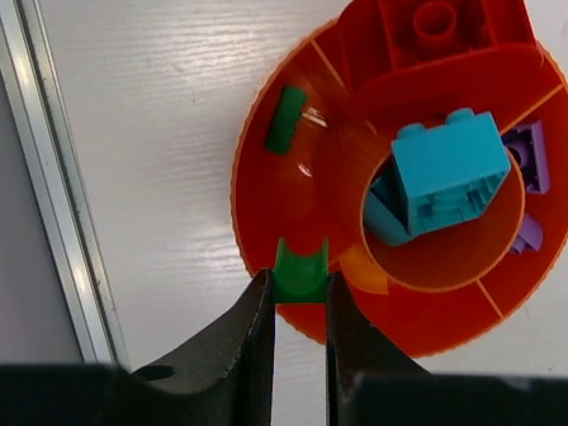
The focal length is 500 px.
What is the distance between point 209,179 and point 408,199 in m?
0.156

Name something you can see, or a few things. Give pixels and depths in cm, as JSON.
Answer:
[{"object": "purple lego", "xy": [530, 154], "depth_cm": 21.1}, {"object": "red lego", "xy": [440, 27], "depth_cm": 15.6}, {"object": "bowl", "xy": [451, 318], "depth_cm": 22.6}, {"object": "teal lego", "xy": [451, 173], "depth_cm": 14.4}, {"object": "green lego", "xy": [299, 270], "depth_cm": 14.6}]

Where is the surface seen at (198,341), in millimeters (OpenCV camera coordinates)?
(-16, 24, 93)

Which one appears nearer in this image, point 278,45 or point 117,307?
point 278,45

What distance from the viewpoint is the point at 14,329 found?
277 millimetres

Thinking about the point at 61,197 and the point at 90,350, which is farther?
the point at 90,350

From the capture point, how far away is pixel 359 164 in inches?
7.14

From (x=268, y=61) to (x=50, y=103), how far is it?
4.72 inches

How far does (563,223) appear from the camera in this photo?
0.208 m

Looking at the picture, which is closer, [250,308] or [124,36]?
[250,308]

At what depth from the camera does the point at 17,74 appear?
0.269 m

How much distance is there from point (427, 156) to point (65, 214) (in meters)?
0.216

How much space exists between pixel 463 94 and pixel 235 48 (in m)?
0.138

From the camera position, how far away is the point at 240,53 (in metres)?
0.267

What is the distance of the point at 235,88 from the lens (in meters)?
0.271

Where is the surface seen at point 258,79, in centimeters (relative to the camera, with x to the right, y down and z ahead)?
(-1.4, -7.2, 27.1)

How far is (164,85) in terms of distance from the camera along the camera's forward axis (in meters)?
0.269

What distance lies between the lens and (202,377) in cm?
7.2
